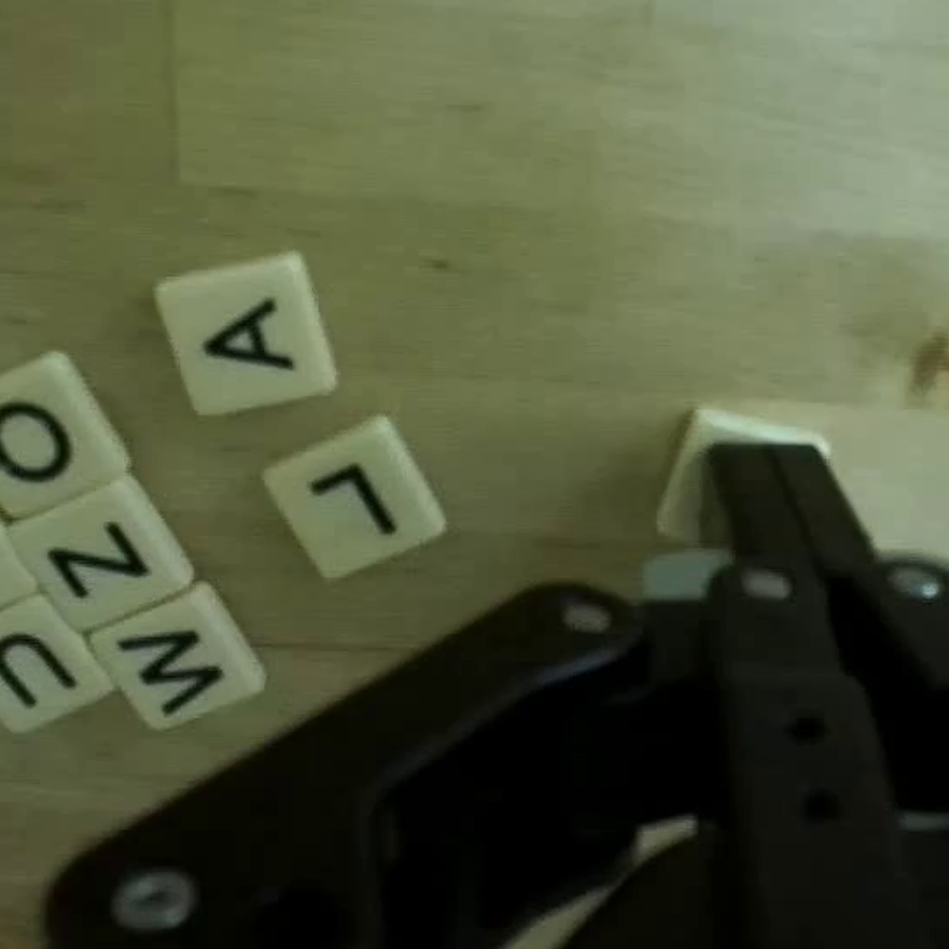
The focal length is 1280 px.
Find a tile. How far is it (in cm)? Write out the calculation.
Pixel: (30, 428)
Endpoints: (4, 374), (66, 499)
Apparent size = √((66 - 4)² + (499 - 374)²) = 140 px
Physical size ≈ 1.8 cm
Distance from the camera = focal length × physical size / apparent size = 1280 × 1.8 / 140 = 16.5 cm
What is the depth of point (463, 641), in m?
0.117
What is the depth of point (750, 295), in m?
0.164
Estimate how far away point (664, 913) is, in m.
0.087
